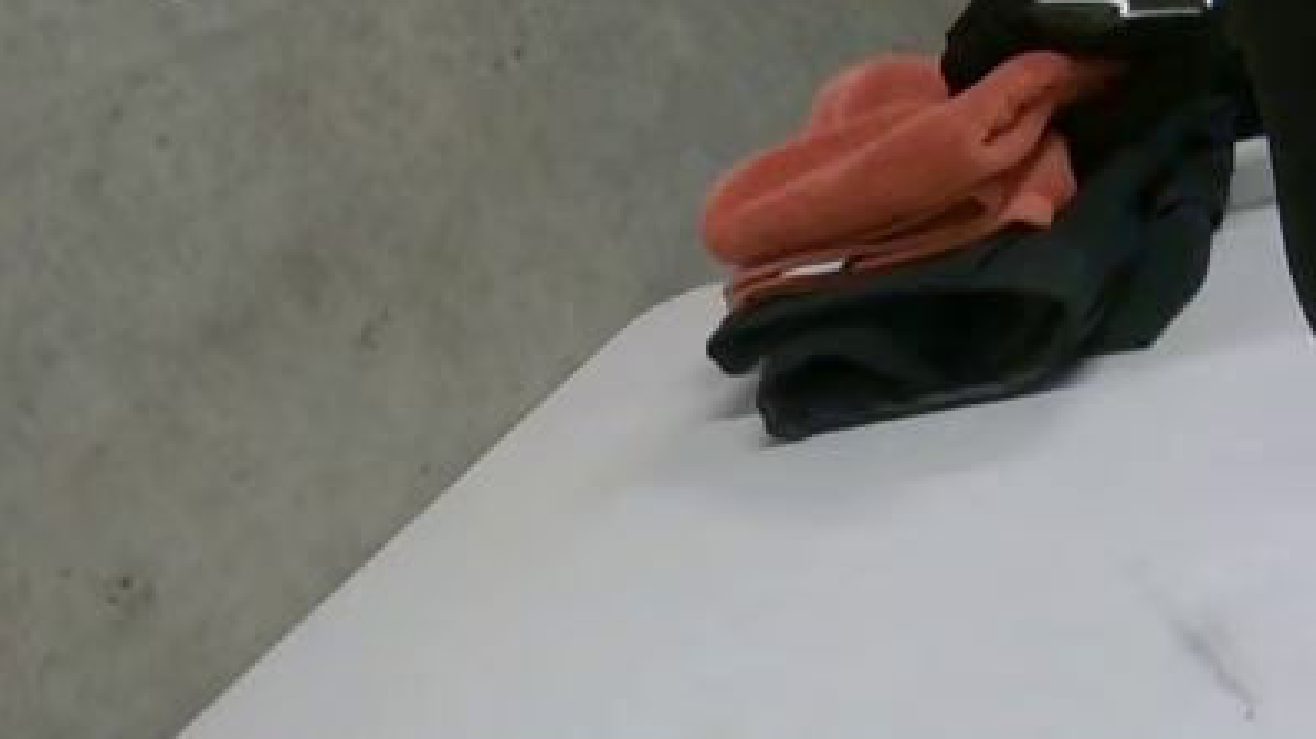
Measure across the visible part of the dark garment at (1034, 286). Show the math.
Physical size ≈ 23.8 cm
Edge pixels: (760, 410), (1226, 200)
Size in pixels = √((1226 − 760)² + (410 − 200)²) = 511 px
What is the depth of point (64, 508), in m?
0.628
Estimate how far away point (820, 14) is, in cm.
124.6
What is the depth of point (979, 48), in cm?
61.4
